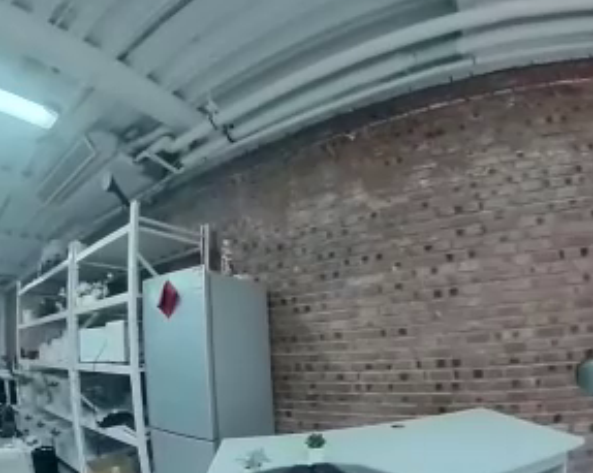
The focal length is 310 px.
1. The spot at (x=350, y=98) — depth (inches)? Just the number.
70.0
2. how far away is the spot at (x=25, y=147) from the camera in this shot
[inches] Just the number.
94.0
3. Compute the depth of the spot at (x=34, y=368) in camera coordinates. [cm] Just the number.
251.1
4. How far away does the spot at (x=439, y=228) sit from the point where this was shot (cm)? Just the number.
151.8
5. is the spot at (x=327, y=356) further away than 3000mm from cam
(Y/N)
N
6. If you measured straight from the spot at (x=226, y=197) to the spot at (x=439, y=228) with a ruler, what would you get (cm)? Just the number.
149.2
